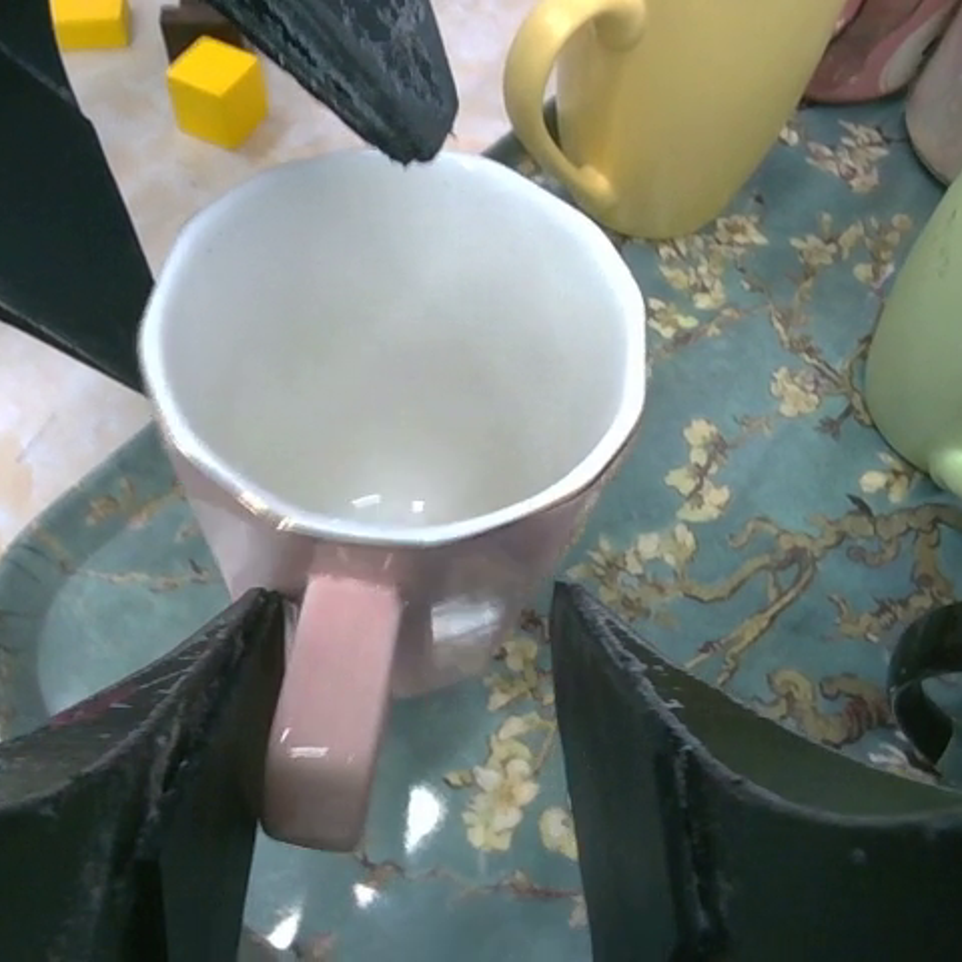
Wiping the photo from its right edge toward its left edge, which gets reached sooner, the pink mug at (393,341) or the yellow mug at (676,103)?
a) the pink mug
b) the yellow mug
b
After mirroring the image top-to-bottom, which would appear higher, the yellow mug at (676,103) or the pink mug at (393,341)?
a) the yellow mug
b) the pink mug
b
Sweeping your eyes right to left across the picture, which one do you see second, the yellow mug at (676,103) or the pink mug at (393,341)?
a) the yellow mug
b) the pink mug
b
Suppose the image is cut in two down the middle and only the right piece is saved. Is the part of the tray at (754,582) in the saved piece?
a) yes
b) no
a
